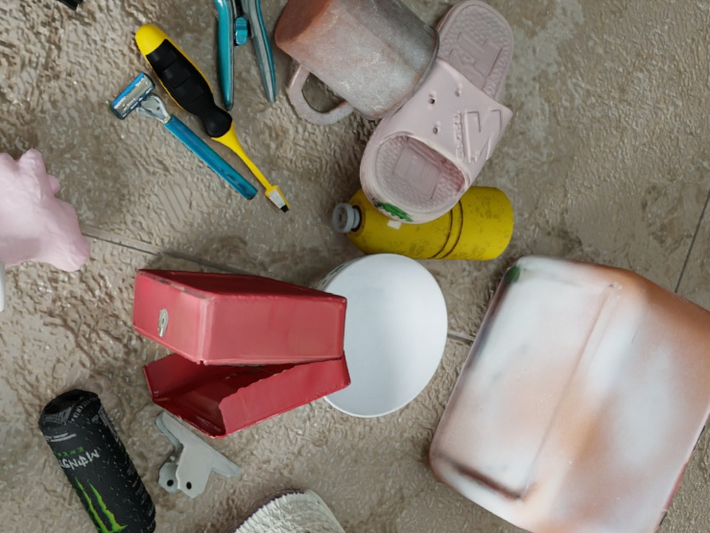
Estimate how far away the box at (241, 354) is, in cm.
69.5
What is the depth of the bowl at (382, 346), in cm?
79.0
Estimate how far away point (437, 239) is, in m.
0.76
